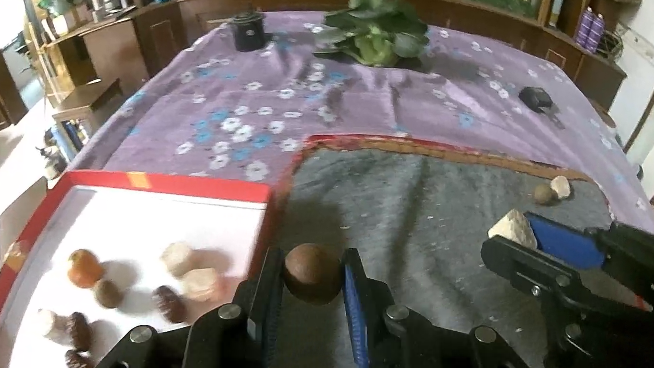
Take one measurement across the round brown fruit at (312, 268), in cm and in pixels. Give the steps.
Real span ≈ 2.3 cm
Edges: (311, 303), (314, 243)
Span in pixels = √((314 - 311)² + (303 - 243)²) = 60 px
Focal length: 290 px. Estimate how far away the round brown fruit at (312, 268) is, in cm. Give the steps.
Depth = focal length × real span / span in pixels = 290 × 2.3 / 60 = 11.1 cm
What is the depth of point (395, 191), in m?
0.25
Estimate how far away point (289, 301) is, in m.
0.18
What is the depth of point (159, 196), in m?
0.25
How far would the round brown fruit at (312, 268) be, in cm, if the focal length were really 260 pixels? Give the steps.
Depth = focal length × real span / span in pixels = 260 × 2.3 / 60 = 10.0 cm
